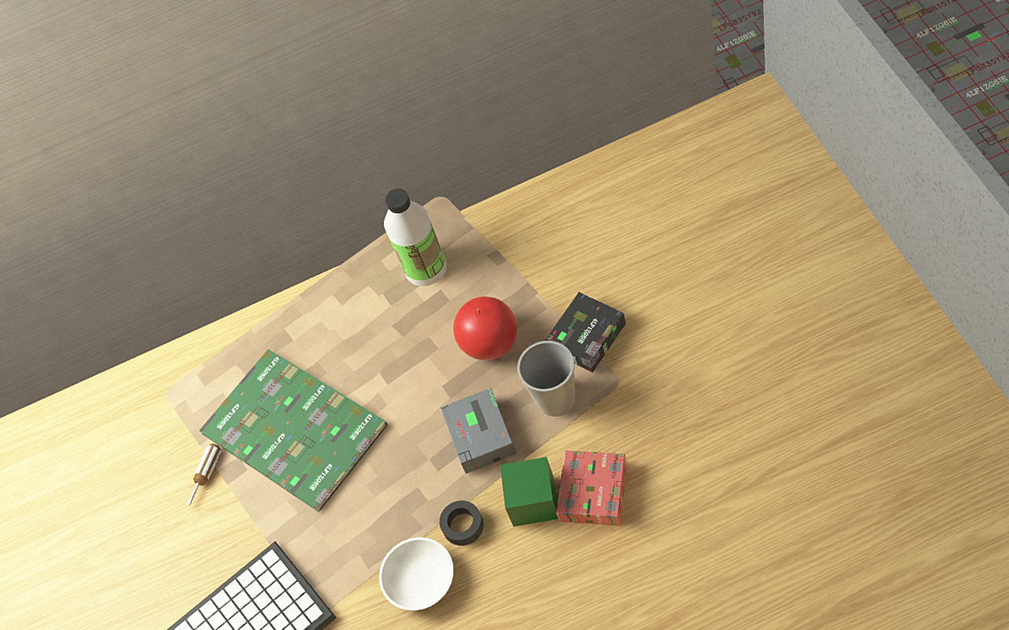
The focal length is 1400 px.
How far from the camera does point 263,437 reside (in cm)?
181.6

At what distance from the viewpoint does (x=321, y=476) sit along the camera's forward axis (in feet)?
5.81

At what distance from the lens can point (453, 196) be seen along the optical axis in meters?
2.30

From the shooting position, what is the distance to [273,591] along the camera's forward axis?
5.567ft

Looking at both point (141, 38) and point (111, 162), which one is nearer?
point (141, 38)

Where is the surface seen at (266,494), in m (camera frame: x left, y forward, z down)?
(0.304, 1.785, 0.230)

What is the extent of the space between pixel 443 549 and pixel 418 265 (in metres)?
0.40

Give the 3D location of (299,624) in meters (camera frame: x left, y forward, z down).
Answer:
(0.245, 1.669, 0.370)

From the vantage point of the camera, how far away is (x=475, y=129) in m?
2.19

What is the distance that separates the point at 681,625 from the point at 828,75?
714 millimetres

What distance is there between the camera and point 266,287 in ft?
7.54

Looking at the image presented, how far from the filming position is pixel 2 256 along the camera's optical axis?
2.01 meters

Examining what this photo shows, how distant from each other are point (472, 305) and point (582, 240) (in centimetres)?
20.5

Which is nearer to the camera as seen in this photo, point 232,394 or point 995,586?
point 995,586

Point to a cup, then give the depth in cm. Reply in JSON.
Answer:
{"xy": [547, 373], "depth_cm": 177.2}

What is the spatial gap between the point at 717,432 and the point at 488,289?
1.230 feet

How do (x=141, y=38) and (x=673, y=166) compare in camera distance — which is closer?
(x=141, y=38)

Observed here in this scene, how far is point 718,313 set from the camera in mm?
1806
